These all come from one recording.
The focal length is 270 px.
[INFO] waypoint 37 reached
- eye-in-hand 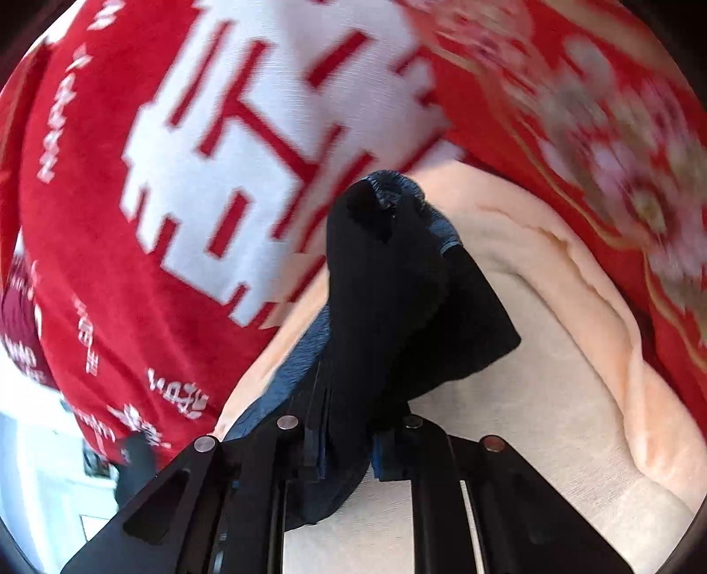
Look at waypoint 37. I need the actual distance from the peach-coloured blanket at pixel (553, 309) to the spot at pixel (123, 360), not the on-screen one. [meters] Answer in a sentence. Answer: The straight-line distance between the peach-coloured blanket at pixel (553, 309) and the spot at pixel (123, 360) is 0.642 metres.
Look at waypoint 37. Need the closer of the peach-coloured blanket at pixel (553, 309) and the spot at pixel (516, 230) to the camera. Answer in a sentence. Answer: Comparing the peach-coloured blanket at pixel (553, 309) and the spot at pixel (516, 230), the smaller distance from the camera belongs to the peach-coloured blanket at pixel (553, 309).
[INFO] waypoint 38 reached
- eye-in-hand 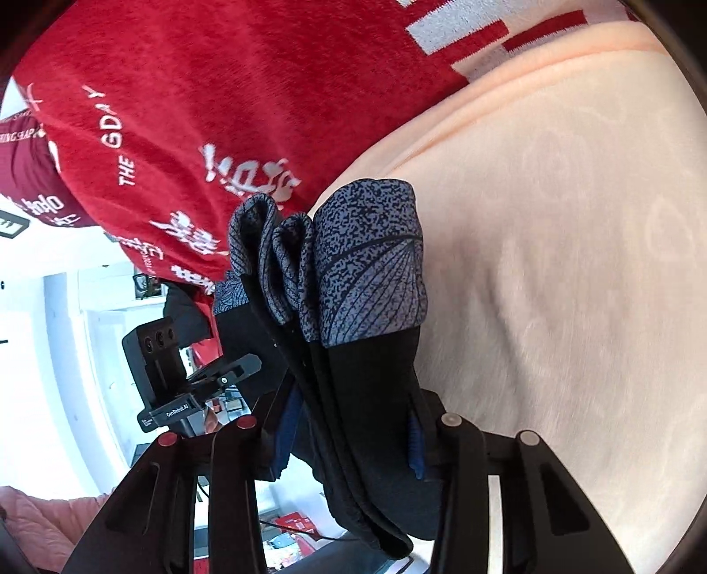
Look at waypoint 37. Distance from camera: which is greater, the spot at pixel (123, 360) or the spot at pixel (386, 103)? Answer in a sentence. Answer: Of the two, the spot at pixel (123, 360) and the spot at pixel (386, 103), the farther is the spot at pixel (123, 360).
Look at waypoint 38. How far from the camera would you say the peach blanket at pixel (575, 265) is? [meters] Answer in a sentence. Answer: The estimated depth of the peach blanket at pixel (575, 265) from the camera is 0.102 metres.
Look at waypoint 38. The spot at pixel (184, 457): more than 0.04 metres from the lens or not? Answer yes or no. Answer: Yes
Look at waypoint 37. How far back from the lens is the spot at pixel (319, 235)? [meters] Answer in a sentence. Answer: The spot at pixel (319, 235) appears at a camera distance of 0.263 metres.
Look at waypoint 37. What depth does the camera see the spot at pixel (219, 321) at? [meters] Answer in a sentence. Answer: From the lens, the spot at pixel (219, 321) is about 0.308 metres away.
